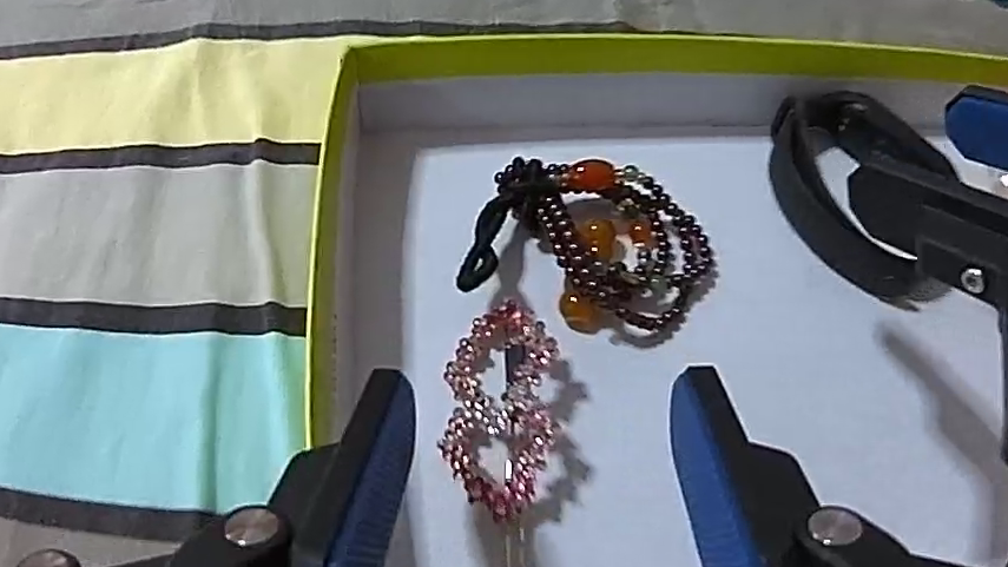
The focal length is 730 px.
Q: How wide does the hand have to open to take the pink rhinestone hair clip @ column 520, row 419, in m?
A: approx. 0.021 m
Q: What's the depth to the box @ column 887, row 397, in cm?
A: approx. 16.9 cm
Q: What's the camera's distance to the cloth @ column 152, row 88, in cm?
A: approx. 20.5 cm
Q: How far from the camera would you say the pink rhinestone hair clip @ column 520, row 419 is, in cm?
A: approx. 15.7 cm
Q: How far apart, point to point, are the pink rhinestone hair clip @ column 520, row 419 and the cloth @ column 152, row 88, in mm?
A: approx. 153 mm
